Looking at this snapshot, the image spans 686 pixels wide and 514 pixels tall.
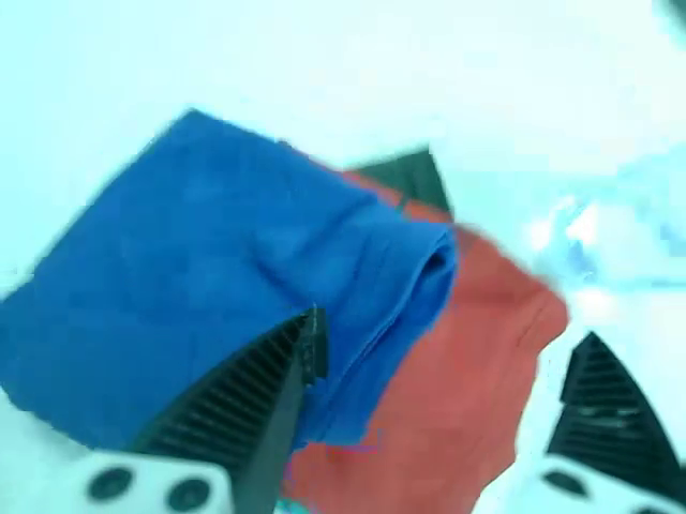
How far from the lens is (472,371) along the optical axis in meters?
0.24

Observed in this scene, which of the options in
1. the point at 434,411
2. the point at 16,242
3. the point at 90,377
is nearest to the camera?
the point at 90,377

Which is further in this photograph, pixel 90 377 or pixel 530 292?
pixel 530 292

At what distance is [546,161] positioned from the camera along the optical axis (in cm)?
28.3

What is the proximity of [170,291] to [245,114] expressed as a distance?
12.2 centimetres

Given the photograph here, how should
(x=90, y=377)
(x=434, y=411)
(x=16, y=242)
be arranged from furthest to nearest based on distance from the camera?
(x=16, y=242) > (x=434, y=411) > (x=90, y=377)

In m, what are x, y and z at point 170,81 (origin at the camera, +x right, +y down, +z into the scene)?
(-0.104, -0.099, 0.274)

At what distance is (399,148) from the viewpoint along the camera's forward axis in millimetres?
279

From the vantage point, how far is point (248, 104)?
27.6 centimetres

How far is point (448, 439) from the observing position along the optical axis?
23.3 centimetres

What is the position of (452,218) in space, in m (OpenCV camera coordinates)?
(0.056, -0.022, 0.277)

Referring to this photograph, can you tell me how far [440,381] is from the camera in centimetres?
23.3

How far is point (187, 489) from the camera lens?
0.07 m

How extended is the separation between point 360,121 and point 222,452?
22.5cm

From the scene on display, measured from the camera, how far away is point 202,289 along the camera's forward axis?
8.00 inches

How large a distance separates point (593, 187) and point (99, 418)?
10.84 inches

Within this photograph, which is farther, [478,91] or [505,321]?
[478,91]

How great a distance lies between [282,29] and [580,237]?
207 mm

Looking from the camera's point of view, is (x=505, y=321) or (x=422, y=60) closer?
(x=505, y=321)

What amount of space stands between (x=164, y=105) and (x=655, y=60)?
0.29 m

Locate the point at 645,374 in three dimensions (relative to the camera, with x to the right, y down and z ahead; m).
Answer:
(0.175, 0.070, 0.292)

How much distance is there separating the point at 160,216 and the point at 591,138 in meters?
0.24

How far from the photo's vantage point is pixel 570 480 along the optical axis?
7.5cm
